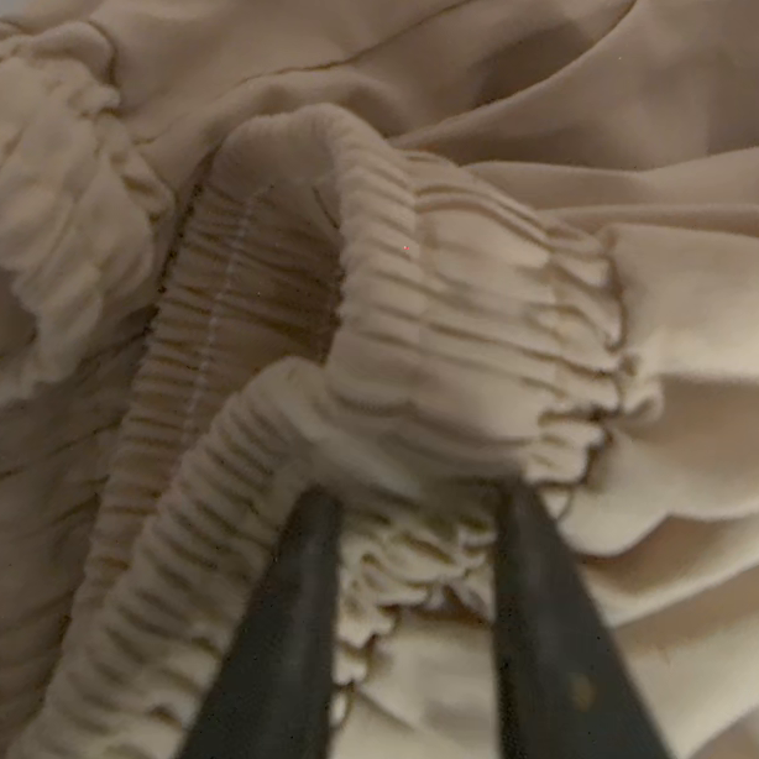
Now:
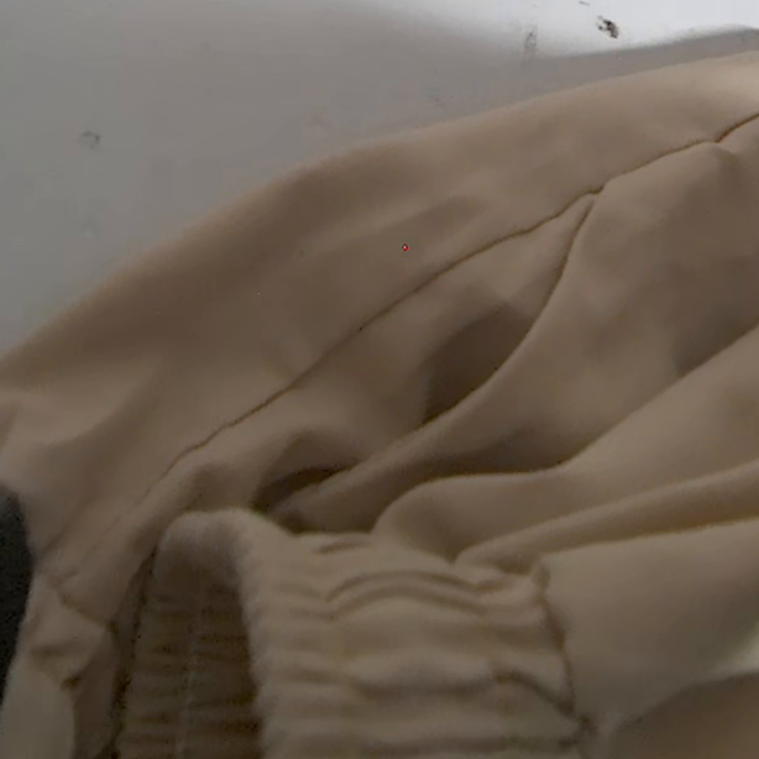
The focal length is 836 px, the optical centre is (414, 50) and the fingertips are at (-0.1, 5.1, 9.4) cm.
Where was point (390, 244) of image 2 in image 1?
out of view
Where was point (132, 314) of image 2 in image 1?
out of view
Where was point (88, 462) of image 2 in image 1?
[172, 53]
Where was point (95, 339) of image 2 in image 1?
out of view
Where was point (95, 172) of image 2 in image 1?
out of view
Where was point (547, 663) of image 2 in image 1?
[604, 306]
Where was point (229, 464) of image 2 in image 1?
[299, 90]
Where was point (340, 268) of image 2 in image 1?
out of view
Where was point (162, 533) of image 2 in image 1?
[231, 131]
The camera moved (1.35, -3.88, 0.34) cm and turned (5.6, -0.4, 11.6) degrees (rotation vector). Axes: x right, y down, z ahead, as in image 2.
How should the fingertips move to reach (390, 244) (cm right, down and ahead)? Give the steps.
In image 1: out of view, so can't triangulate
Depth by eye ≈ 16.4 cm
Right of the camera ≈ -0.5 cm
Down from the camera ≈ 3.6 cm
Offset = (right, down, depth) - fingertips = (-0.5, 3.6, 16.4) - (-0.1, 5.1, 9.4) = (-0.4, -1.5, 7.0) cm
Between the fingers? no
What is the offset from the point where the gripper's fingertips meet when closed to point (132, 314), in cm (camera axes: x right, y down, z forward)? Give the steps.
In image 1: out of view, so can't triangulate
Depth by eye ≈ 14.1 cm
Right of the camera ≈ -4.7 cm
Down from the camera ≈ 4.2 cm
Offset = (right, down, depth) - fingertips = (-4.7, 4.2, 14.1) - (-0.1, 5.1, 9.4) = (-4.6, -0.9, 4.7) cm
Between the fingers? no
